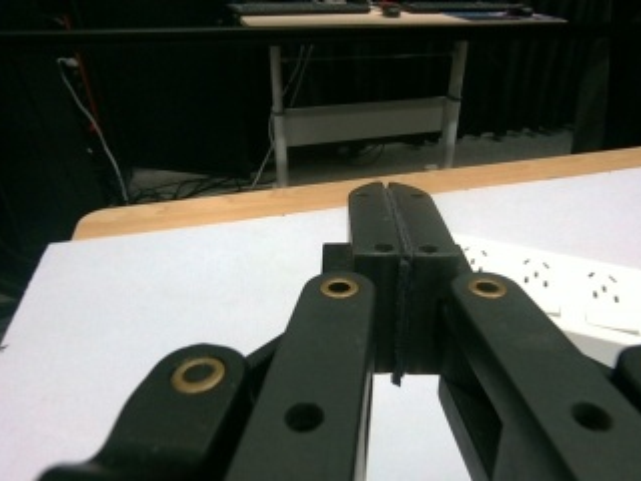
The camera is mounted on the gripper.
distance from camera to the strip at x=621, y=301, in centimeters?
26.9 cm
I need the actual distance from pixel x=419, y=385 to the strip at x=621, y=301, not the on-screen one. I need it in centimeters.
14.8 cm
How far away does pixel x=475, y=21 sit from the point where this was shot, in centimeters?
121.7 cm
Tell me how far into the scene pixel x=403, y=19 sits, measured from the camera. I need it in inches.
48.7 in
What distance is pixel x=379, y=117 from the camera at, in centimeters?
179.5 cm
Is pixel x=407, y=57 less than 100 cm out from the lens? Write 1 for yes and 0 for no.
0
